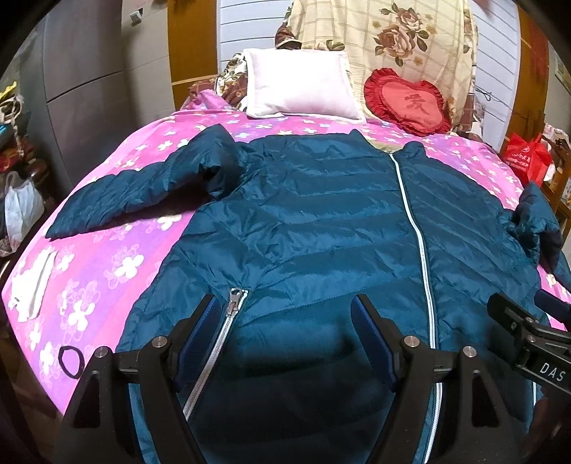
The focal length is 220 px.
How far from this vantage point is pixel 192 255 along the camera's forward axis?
0.651ft

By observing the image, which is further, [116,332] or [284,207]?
[284,207]

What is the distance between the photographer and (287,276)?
7.32 inches

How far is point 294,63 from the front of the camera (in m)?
0.613

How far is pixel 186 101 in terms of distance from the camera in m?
0.751

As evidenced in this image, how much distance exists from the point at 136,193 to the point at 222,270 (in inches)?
7.22

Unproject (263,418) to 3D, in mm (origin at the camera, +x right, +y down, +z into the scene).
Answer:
(-14, 114, 104)

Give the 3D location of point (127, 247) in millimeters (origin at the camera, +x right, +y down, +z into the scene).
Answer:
(-207, 10, 234)

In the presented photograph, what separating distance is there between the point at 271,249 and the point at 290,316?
0.232 feet

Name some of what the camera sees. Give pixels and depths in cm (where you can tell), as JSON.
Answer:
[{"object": "pocket zipper", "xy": [234, 300], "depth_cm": 17.2}, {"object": "pink sheet", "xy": [100, 257], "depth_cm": 21.9}, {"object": "teal quilted puffer jacket", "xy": [321, 221], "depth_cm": 24.0}, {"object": "pale pink pillow", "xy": [300, 84], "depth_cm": 61.0}, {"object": "white cloth", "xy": [34, 289]}, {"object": "red heart cushion", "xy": [407, 102], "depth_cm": 72.1}]

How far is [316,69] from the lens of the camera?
0.619 m

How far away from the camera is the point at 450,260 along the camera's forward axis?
0.199 m

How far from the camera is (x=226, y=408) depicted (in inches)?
4.30

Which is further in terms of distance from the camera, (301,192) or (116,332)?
(301,192)

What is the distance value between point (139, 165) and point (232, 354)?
0.472m

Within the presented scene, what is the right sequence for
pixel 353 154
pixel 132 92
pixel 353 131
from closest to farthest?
pixel 353 154, pixel 353 131, pixel 132 92

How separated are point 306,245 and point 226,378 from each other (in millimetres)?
139

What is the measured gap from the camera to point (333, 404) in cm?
11.1
